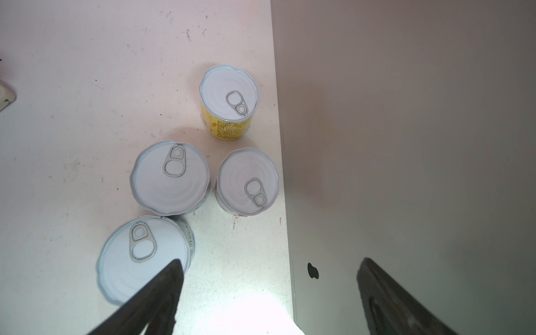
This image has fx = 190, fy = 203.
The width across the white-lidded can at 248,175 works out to 7 cm.
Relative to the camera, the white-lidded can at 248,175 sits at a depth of 22 cm.
